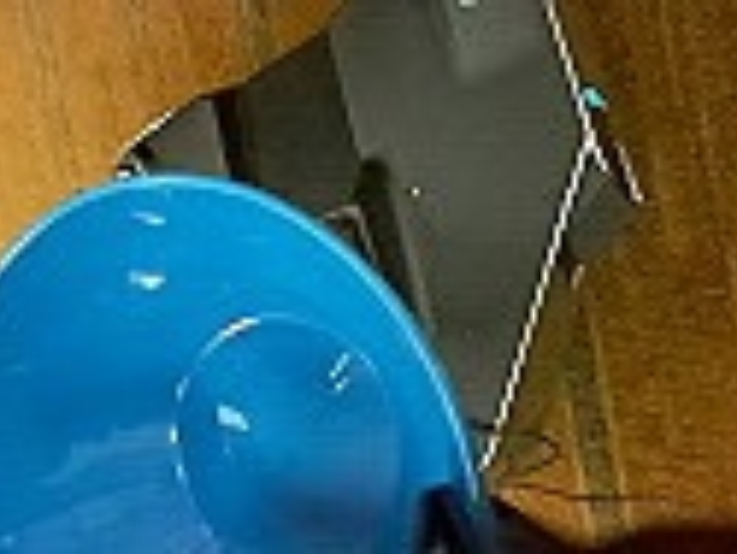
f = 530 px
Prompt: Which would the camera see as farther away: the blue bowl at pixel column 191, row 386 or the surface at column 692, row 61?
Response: The surface at column 692, row 61.

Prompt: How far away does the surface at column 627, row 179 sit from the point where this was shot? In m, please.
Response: 0.513 m.

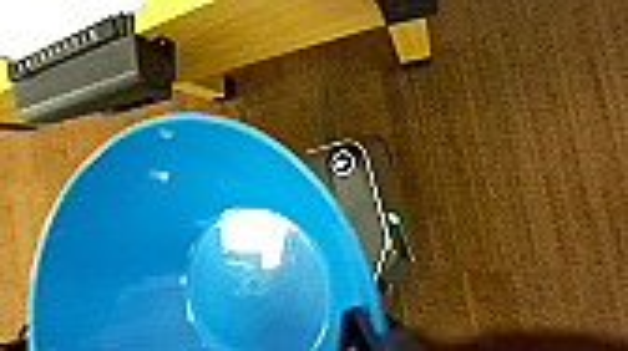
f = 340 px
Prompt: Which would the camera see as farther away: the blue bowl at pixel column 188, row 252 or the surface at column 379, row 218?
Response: The surface at column 379, row 218.

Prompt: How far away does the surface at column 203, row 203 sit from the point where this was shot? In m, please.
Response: 0.205 m.

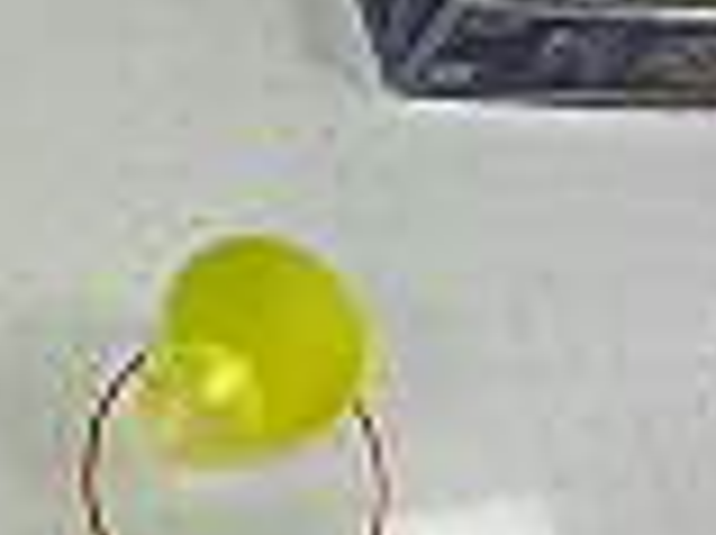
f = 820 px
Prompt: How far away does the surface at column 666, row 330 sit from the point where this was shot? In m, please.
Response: 0.444 m.

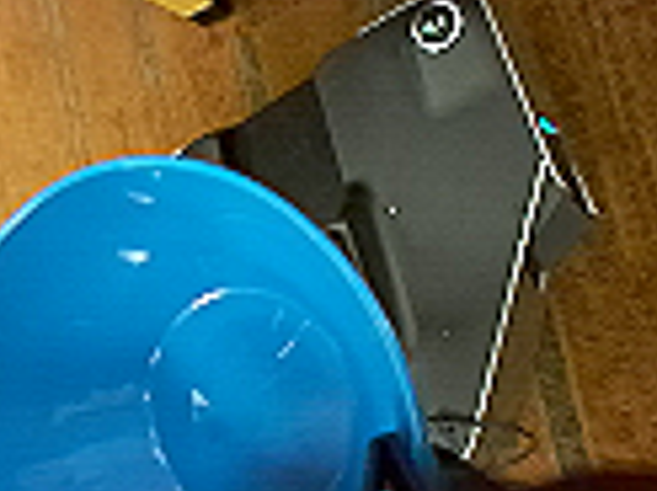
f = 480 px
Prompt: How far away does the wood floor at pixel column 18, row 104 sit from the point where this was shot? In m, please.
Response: 1.462 m.

